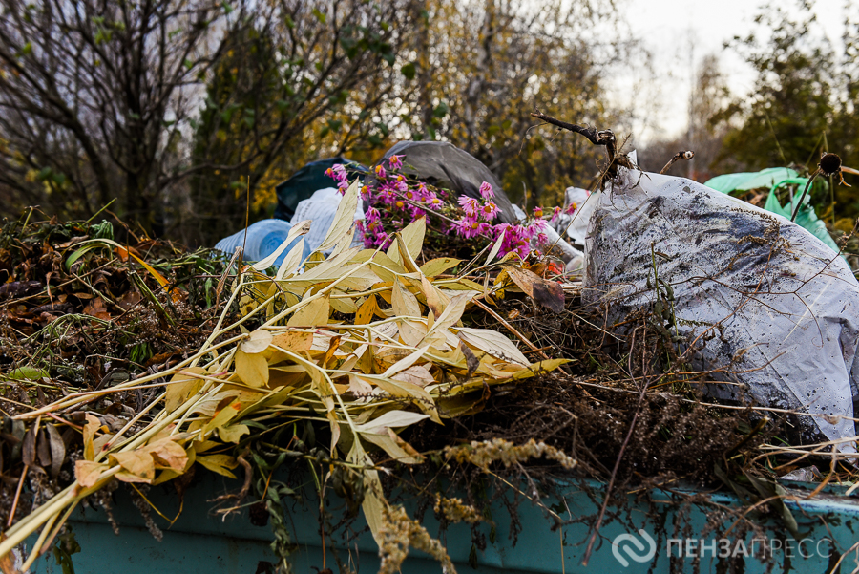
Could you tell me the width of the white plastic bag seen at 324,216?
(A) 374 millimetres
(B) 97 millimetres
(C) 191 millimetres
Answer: C
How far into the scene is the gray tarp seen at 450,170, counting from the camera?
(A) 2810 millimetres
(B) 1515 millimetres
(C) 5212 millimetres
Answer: B
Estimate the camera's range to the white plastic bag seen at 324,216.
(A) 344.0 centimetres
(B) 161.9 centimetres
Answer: B
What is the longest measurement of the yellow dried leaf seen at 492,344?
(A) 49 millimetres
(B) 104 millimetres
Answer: B
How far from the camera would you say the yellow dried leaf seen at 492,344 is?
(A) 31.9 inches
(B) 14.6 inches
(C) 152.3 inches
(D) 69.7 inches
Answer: A
